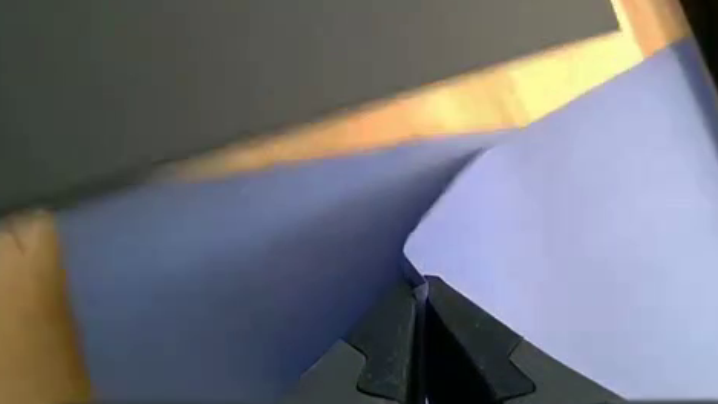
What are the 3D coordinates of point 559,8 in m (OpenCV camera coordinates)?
(0.094, -0.090, 0.230)

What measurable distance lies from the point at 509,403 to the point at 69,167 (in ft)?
0.401

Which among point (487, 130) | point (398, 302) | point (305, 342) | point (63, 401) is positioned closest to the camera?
point (398, 302)

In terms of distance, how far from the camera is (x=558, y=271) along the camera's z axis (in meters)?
0.202

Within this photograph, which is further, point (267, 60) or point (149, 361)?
point (267, 60)

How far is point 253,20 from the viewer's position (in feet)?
0.524

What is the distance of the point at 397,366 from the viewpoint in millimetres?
65

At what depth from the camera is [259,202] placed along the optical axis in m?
0.151

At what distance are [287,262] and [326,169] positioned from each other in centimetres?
3.3

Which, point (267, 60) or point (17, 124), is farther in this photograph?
point (267, 60)

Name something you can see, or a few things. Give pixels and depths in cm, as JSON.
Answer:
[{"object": "blue sheet", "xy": [617, 215], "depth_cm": 22.4}]

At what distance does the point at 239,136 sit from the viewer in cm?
15.1

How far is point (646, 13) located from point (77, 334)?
0.973 feet

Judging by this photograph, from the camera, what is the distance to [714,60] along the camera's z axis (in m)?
0.280

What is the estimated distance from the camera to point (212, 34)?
0.153 metres

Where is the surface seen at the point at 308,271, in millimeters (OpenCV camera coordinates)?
(-16, 22, 154)

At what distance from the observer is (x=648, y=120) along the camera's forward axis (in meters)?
0.246

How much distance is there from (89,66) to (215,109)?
0.112 feet
